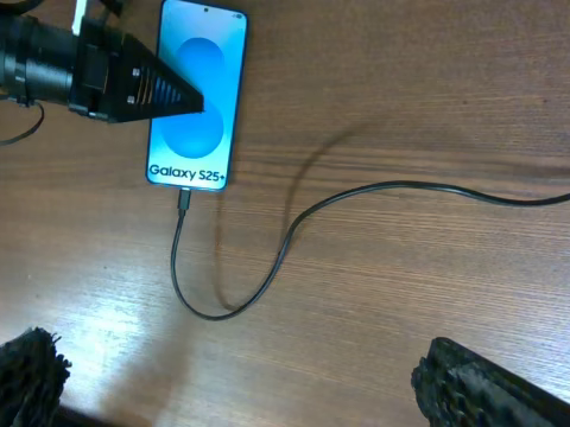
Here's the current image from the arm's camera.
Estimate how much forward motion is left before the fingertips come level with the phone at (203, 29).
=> roughly 30.4 centimetres
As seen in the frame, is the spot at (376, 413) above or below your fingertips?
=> below
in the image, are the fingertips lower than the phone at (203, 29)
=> yes
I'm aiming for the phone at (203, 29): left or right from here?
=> left
